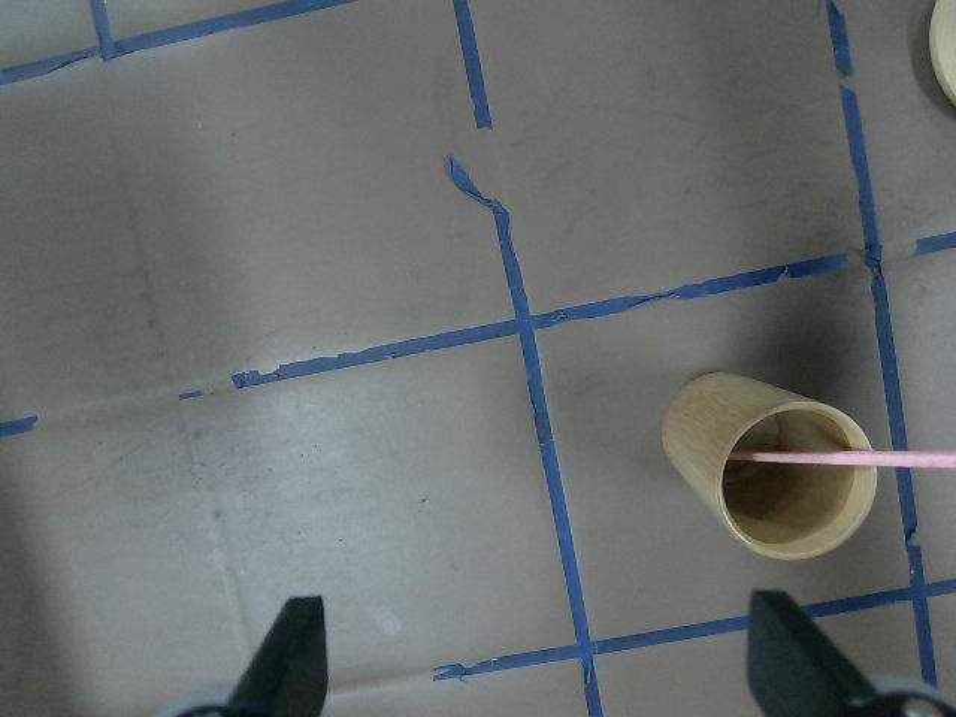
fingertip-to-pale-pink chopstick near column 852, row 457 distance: 259 mm.
